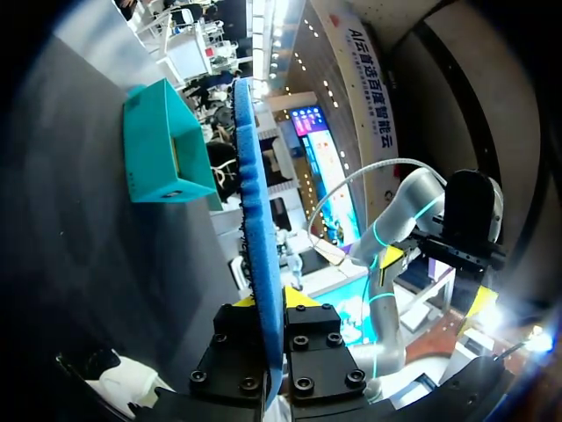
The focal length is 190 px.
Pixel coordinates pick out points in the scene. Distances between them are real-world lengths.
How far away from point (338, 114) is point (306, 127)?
4.269 feet

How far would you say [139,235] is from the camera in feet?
1.10

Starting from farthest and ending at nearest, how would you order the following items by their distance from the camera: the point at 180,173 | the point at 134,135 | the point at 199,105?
the point at 199,105, the point at 180,173, the point at 134,135

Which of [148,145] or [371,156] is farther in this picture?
[371,156]

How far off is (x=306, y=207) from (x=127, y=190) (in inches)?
250.55

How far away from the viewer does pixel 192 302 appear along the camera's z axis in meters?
0.48

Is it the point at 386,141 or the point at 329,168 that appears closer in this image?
the point at 386,141

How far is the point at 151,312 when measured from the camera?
0.28 metres

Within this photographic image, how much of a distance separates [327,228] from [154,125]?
667.2cm

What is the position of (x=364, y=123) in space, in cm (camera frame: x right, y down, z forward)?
(251.9, -271.1, 459.9)

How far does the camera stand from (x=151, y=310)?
28.4 centimetres

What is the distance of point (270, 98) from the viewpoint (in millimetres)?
5917

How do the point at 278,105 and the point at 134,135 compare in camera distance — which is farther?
the point at 278,105

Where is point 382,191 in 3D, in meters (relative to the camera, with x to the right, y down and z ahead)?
(3.198, -0.750, 5.127)

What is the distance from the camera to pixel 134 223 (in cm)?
32.7

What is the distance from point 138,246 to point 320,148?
6.83m

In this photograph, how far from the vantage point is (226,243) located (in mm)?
3666

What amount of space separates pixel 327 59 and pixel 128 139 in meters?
7.02

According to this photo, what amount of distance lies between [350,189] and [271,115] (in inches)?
154.87

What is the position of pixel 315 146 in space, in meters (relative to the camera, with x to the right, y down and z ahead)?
(1.320, -2.519, 6.391)

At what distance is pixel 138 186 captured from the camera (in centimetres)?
32.6

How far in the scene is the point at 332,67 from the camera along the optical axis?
4653mm

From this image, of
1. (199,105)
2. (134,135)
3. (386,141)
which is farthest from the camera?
(386,141)
